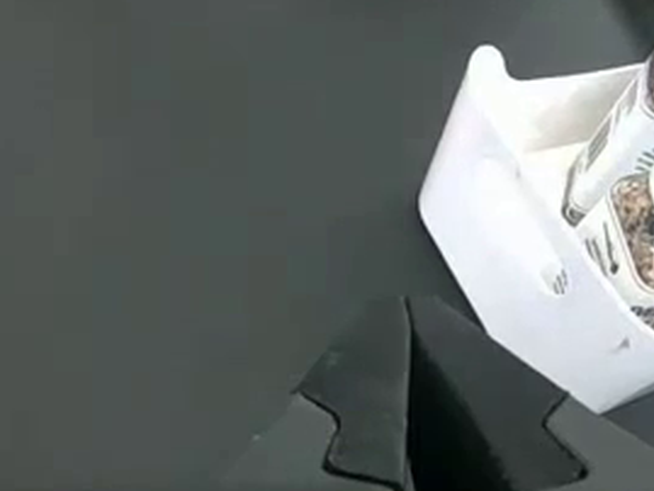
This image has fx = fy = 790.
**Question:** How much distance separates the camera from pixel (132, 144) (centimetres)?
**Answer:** approx. 33.4 cm

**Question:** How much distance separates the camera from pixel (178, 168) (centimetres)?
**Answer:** approx. 33.4 cm

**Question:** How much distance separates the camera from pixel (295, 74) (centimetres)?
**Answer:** approx. 38.4 cm

